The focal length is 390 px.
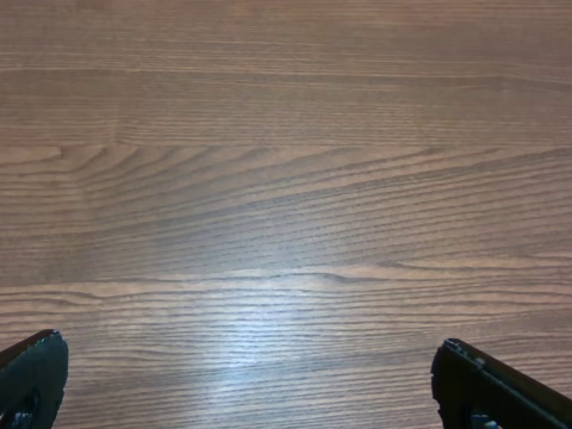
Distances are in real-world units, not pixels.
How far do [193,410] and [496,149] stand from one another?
39.4cm

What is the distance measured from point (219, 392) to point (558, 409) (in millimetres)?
248

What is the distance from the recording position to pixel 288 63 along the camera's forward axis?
0.419m

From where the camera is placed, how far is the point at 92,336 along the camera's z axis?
0.268 m

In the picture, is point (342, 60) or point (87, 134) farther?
point (342, 60)

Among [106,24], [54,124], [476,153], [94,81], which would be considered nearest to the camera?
[54,124]

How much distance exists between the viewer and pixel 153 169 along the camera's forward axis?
13.08 inches

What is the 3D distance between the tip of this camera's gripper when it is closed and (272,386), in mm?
211

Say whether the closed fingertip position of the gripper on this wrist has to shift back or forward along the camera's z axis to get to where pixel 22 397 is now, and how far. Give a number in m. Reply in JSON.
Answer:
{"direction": "back", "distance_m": 0.021}

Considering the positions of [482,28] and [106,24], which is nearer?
[106,24]

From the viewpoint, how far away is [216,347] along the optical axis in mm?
286

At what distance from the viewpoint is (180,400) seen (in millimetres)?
266

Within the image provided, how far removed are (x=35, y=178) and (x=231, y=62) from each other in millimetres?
222

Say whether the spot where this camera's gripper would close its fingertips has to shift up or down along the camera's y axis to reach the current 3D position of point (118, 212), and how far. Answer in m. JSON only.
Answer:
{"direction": "up", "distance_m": 0.035}

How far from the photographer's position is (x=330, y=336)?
310 millimetres

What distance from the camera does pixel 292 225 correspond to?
0.341m

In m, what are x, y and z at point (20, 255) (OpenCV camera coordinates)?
(-0.203, 0.032, 0.278)

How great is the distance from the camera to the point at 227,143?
0.361 m

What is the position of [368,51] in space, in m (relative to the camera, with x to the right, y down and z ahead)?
(0.094, -0.187, 0.453)

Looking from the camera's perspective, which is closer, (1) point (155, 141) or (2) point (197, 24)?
(1) point (155, 141)

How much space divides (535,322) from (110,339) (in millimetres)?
358

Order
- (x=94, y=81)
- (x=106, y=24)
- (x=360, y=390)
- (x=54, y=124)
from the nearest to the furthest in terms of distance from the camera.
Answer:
(x=360, y=390), (x=54, y=124), (x=94, y=81), (x=106, y=24)

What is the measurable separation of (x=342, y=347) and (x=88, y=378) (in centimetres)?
18.9

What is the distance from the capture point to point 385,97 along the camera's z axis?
430mm

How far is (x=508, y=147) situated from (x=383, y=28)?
0.652 feet

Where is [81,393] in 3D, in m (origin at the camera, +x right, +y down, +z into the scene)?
(-0.140, 0.123, 0.252)

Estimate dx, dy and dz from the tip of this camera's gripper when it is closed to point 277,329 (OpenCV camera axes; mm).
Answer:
(2, 56, 207)
